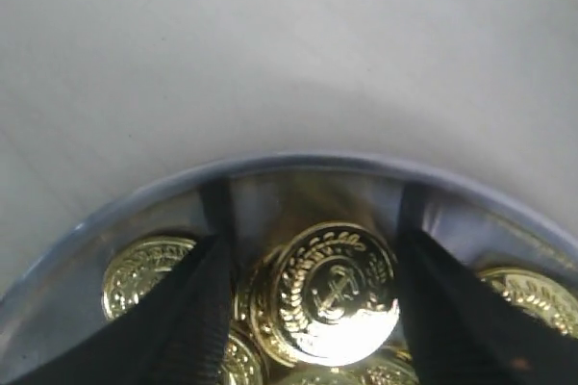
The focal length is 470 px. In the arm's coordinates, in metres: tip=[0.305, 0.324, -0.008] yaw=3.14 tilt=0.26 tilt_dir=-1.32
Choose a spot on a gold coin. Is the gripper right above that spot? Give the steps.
Gold coin: at (327, 294)
Where the gripper would land: (312, 269)
Gap right in the image: about 0.004 m
Gap up in the image: about -0.003 m
Image right, in the arm's axes = (cos(yaw), sin(yaw)) = (cos(3.14), sin(3.14)) = (-1.000, 0.002)
Image up, in the arm's axes = (-sin(yaw), cos(yaw)) = (-0.002, -1.000)
Move = gap right * image right + gap up * image up = 0.004 * (-1.000, 0.002) + (-0.003) * (-0.002, -1.000) = (-0.004, 0.003) m
Target = tip + move = (0.305, 0.324) + (-0.004, 0.003) = (0.301, 0.327) m
Distance to move = sqrt((-0.004)^2 + 0.003^2) = 0.005 m
Lined up (within 0.02 m)? 0.005 < 0.02, so yes
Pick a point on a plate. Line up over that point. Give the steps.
Plate: at (289, 162)
Where the gripper would land: (312, 269)
Gap right in the image: about -0.007 m
Gap up in the image: about 0.026 m
Image right, in the arm's axes = (cos(yaw), sin(yaw)) = (cos(3.14), sin(3.14)) = (-1.000, 0.002)
Image up, in the arm's axes = (-sin(yaw), cos(yaw)) = (-0.002, -1.000)
Move = gap right * image right + gap up * image up = -0.007 * (-1.000, 0.002) + 0.026 * (-0.002, -1.000) = (0.007, -0.026) m
Target = tip + move = (0.305, 0.324) + (0.007, -0.026) = (0.312, 0.298) m
Distance to move = sqrt(0.007^2 + (-0.026)^2) = 0.027 m
Lined up to begin with (within 0.02 m)? 0.027 >= 0.02, so no
